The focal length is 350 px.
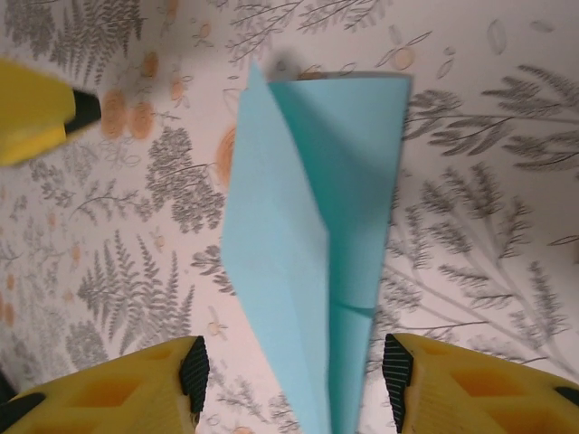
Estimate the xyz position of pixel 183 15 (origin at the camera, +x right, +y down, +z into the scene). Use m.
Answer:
(-0.072, -0.133, 0.231)

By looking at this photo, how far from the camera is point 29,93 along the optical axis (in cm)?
13.9

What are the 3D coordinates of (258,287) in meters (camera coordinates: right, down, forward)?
(-0.019, 0.039, 0.196)

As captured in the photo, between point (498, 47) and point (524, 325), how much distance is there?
4.01 inches

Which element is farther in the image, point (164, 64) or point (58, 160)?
point (58, 160)

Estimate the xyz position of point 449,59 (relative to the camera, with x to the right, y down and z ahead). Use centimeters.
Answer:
(6.2, -6.3, 13.9)

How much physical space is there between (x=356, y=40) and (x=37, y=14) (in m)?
0.38

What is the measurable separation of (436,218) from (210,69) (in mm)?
160

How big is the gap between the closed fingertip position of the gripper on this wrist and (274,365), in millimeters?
106

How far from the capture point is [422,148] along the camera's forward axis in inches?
5.73

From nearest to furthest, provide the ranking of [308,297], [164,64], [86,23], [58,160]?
[308,297] → [164,64] → [86,23] → [58,160]

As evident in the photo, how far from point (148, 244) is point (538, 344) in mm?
232

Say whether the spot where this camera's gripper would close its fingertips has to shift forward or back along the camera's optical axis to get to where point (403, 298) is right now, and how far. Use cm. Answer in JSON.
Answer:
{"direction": "forward", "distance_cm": 5.7}

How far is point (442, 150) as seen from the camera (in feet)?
0.46

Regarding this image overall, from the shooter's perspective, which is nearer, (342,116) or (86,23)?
(342,116)

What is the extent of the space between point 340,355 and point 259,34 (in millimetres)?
173

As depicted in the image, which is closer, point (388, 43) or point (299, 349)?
point (388, 43)

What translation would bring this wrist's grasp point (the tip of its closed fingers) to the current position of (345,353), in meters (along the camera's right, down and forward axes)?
(0.023, 0.027, 0.070)

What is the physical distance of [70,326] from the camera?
1.063 feet

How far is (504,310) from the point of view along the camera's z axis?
0.423ft

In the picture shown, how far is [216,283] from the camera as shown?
0.21m

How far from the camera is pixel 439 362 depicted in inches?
2.88

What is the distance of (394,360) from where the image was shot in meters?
0.09

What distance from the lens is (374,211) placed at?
15.7 centimetres

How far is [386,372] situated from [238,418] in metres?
0.15

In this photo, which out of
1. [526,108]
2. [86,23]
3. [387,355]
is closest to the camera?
[387,355]

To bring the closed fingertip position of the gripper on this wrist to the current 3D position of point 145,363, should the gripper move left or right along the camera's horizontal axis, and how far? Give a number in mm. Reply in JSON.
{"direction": "left", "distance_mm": 32}
